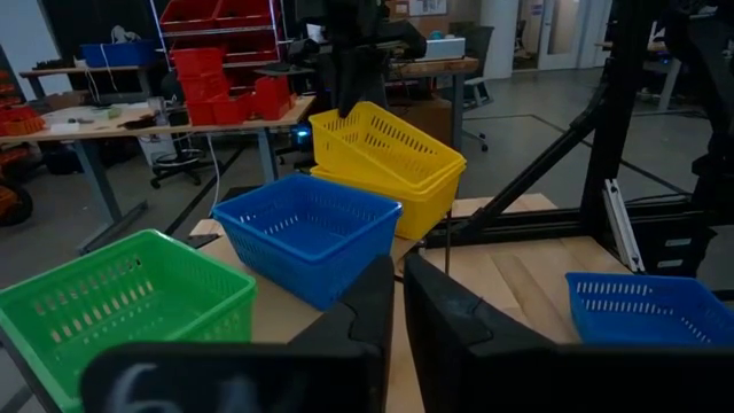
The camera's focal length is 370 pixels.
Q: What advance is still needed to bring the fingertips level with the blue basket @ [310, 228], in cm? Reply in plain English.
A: In the pointing direction, the distance still to close between the jaws and the blue basket @ [310, 228] is 28.9cm.
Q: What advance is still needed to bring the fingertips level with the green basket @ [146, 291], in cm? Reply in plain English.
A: In the pointing direction, the distance still to close between the jaws and the green basket @ [146, 291] is 18.1cm.
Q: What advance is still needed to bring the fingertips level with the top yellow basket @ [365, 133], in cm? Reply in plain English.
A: In the pointing direction, the distance still to close between the jaws and the top yellow basket @ [365, 133] is 38.2cm.
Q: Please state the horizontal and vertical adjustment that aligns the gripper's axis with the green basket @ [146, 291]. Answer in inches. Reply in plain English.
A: Aligning the claw with the green basket @ [146, 291] in gripper coordinates takes 8.1in left and 4.8in down.
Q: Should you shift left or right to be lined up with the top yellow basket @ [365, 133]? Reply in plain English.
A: With the gripper as reference, the top yellow basket @ [365, 133] sits to the left.
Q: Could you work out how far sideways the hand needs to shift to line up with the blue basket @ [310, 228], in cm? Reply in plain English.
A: The left-right offset of the blue basket @ [310, 228] with respect to the end effector is 7.8cm left.
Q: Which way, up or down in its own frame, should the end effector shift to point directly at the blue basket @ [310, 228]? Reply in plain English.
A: In the end effector's frame, the vertical direction toward the blue basket @ [310, 228] is down.
